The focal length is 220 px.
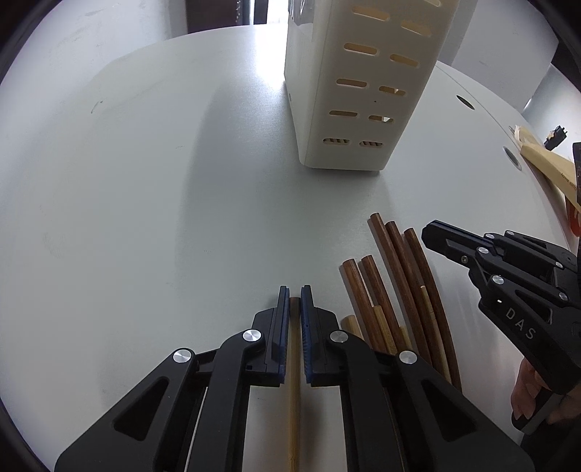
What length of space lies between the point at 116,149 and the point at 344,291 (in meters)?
0.265

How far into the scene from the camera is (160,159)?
0.547 ft

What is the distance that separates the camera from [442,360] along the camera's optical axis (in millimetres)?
109

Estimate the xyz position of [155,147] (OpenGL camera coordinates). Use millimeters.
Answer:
(-136, 90, -173)

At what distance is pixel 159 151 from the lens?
0.171 metres

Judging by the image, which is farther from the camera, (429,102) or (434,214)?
(429,102)

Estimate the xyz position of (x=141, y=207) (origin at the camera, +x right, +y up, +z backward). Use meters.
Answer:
(-0.121, 0.026, -0.145)

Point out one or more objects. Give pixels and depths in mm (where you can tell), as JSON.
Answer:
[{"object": "pale wooden utensil", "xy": [545, 163]}, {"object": "round white table", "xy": [145, 182], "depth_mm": 155}, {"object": "pale wooden chopstick", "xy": [294, 381], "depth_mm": 108}, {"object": "cream slotted utensil holder", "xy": [356, 91], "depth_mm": 108}]

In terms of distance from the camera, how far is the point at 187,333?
11.3 cm

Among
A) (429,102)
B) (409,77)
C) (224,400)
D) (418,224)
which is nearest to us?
(224,400)

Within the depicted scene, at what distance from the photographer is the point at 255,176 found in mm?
165

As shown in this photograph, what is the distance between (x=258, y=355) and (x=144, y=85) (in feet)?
1.369

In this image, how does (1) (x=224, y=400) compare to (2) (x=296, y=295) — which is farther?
(2) (x=296, y=295)

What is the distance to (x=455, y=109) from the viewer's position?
0.293 metres

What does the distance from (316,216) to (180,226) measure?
0.096 metres

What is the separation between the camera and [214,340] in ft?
0.372

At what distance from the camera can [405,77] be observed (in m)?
0.094

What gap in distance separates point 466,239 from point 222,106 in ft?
0.833
